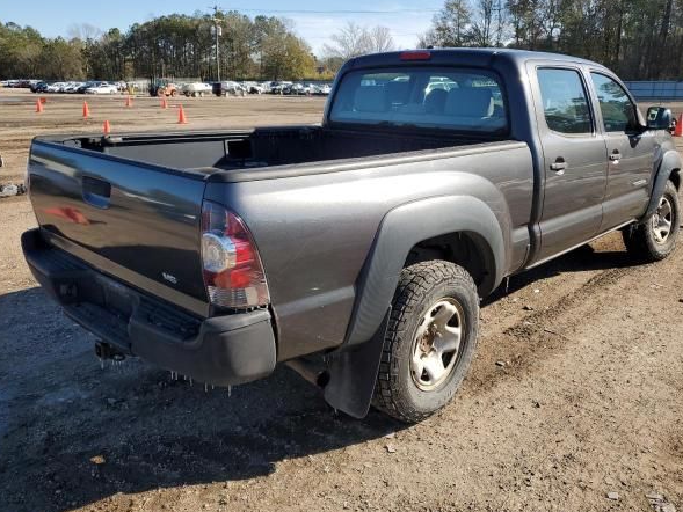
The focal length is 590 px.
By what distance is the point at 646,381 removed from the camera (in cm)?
362

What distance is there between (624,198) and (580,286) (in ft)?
2.80

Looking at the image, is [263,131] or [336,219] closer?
[336,219]

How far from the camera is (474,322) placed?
3366 mm

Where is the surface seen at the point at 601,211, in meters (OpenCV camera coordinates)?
(2.01, -0.35, 4.54)

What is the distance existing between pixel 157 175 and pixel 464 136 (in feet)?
7.56

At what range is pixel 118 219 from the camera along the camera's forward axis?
267 cm

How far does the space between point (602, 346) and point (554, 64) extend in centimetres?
199

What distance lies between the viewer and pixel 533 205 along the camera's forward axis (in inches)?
146

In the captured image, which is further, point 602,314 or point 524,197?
point 602,314

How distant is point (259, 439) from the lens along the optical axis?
3.06 meters

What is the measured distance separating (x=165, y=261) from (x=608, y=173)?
350 cm

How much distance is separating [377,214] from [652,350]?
2543 millimetres

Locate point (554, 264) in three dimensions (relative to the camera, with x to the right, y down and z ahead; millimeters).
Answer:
(2104, 85, 5808)

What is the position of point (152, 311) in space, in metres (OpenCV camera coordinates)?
(-0.84, 0.24, 2.61)

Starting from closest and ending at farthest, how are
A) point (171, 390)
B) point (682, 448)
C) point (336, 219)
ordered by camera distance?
point (336, 219)
point (682, 448)
point (171, 390)

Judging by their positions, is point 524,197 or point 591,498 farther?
point 524,197

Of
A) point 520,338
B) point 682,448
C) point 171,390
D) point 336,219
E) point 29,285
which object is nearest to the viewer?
point 336,219

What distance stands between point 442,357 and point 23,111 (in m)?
32.5

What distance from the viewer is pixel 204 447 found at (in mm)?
2983

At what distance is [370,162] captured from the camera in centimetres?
264

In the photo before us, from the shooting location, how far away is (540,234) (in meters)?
3.86

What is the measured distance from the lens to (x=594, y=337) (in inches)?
166
